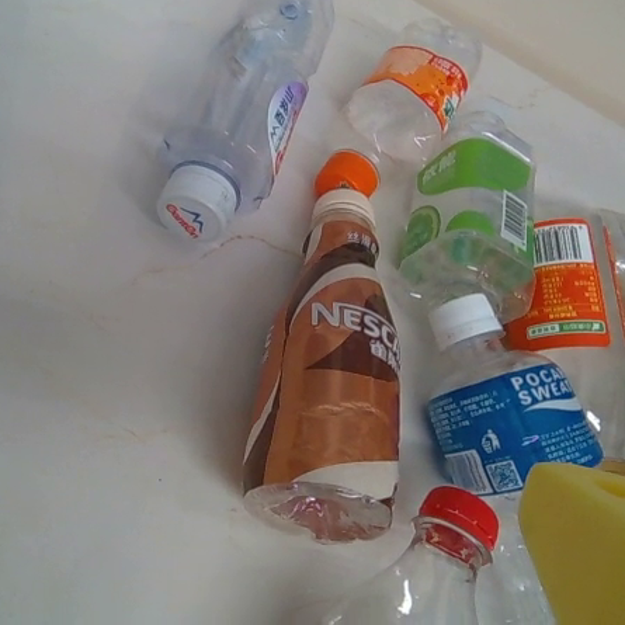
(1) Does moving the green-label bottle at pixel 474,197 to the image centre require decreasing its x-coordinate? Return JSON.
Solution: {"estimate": "yes"}
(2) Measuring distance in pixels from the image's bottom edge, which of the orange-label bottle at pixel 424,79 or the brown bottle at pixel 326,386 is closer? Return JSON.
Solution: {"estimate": "the brown bottle"}
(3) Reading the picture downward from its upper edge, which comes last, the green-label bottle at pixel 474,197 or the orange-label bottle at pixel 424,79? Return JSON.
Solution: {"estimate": "the green-label bottle"}
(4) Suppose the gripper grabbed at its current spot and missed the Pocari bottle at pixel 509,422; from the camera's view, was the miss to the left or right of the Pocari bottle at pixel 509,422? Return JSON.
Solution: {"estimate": "left"}
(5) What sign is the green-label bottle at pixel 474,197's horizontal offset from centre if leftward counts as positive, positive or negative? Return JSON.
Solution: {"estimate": "negative"}
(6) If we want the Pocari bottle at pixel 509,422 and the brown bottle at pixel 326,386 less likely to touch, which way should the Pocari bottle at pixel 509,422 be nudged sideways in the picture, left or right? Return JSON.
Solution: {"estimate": "right"}
